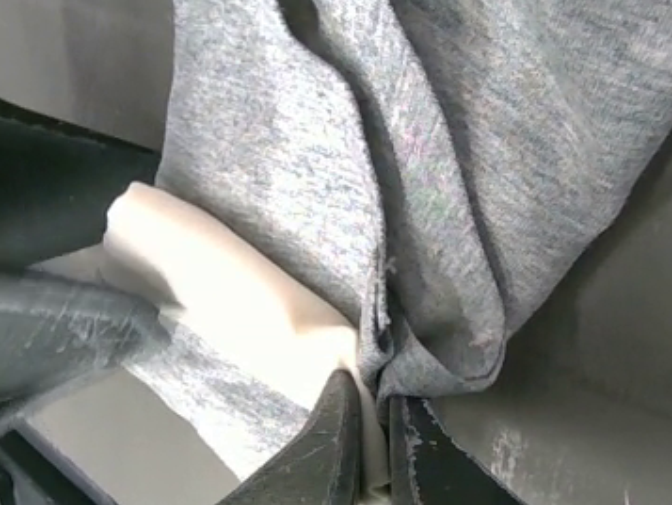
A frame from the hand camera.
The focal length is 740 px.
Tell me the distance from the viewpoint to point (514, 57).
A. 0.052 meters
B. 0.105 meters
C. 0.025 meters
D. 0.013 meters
B. 0.105 meters
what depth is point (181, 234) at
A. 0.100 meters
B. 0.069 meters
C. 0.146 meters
C. 0.146 meters
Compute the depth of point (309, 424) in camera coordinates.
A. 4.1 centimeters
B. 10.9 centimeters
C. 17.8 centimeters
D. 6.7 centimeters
B. 10.9 centimeters
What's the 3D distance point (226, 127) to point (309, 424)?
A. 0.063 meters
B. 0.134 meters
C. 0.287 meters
A. 0.063 meters
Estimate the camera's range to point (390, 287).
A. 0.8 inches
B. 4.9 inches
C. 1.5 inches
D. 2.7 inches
B. 4.9 inches
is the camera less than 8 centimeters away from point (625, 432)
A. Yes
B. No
B. No
